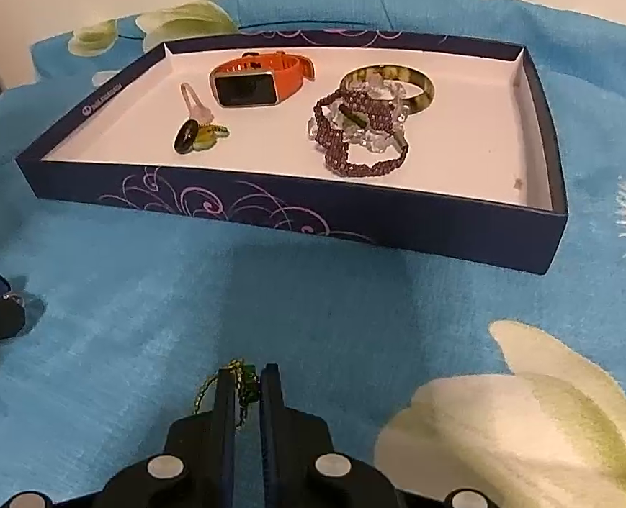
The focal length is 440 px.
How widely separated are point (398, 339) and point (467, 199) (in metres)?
0.056

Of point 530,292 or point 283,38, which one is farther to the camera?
point 283,38

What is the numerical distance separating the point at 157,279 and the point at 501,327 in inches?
5.62

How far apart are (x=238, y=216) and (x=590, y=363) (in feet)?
0.527

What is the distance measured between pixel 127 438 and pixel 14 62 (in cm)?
66.9

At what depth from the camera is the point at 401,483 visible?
4.56 inches

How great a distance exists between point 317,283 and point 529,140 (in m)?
0.153

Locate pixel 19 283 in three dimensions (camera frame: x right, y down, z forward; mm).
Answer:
(-152, 14, 193)

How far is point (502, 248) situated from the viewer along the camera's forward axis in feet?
0.530

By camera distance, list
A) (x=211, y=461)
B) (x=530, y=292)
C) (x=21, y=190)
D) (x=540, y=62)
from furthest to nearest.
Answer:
(x=540, y=62)
(x=21, y=190)
(x=530, y=292)
(x=211, y=461)

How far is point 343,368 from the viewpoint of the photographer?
14.7 cm

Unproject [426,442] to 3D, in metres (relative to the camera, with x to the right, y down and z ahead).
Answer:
(0.036, 0.057, 0.124)

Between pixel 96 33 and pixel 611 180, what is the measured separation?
0.526m

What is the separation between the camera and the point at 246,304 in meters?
0.170

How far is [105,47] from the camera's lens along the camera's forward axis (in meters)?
0.438

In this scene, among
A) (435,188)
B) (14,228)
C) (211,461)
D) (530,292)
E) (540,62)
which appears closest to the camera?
(211,461)

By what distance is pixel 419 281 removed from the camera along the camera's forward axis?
0.556 feet

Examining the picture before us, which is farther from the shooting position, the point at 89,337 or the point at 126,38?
the point at 126,38

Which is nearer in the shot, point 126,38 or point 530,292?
point 530,292

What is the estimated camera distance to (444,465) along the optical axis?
0.387 ft

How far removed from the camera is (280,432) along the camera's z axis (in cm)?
8.4

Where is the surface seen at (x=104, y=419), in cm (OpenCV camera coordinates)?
(-7.4, 6.0, 13.8)

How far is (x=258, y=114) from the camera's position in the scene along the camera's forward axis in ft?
0.903
